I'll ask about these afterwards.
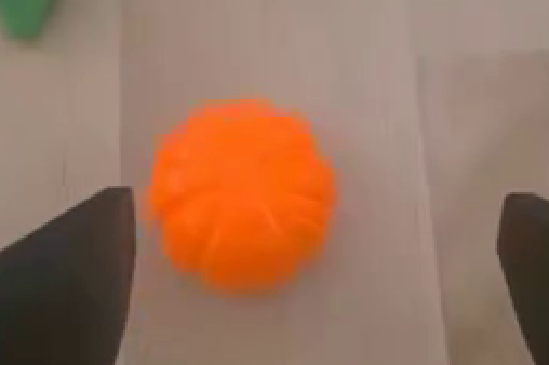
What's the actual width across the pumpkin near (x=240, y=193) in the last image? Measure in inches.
The pumpkin near (x=240, y=193) in the last image: about 2.0 inches.
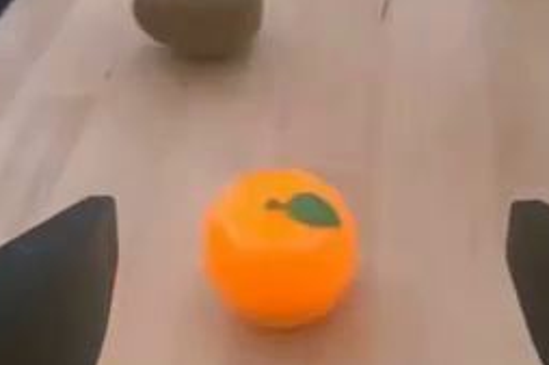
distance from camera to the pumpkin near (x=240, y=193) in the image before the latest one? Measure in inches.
Around 7.1 inches.
